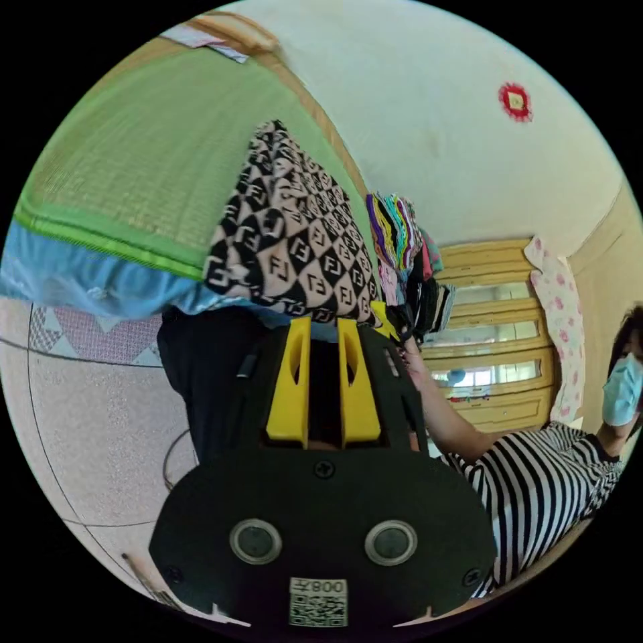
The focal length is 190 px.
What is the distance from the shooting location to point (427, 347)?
82.63 inches

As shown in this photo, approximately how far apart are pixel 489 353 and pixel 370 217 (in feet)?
6.658

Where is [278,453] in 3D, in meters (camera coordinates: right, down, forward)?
(-0.014, 0.039, 0.050)

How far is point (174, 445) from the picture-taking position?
2.085 feet

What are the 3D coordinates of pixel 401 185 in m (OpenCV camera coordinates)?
(0.680, -1.246, 1.296)

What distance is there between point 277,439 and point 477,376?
2530 mm

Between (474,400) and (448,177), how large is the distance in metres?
2.288

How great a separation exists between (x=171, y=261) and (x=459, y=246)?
2.856 meters

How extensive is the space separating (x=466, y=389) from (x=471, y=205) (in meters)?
1.998

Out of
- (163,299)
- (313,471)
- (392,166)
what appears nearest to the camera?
(313,471)

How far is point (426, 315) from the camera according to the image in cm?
168.8

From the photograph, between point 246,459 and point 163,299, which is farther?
point 163,299

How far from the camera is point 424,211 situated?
1561mm

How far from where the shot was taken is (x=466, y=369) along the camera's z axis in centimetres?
182.1

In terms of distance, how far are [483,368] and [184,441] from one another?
2799 mm

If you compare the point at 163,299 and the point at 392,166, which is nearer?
the point at 163,299

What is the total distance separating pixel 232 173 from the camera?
0.811 feet

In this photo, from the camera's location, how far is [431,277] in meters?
1.797

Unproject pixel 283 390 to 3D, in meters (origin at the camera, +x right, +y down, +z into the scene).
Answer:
(-0.017, 0.026, 0.076)

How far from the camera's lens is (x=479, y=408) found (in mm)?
1624

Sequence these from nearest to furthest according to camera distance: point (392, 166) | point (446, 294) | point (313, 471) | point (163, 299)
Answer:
point (313, 471), point (163, 299), point (392, 166), point (446, 294)

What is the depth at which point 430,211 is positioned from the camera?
1.552 metres
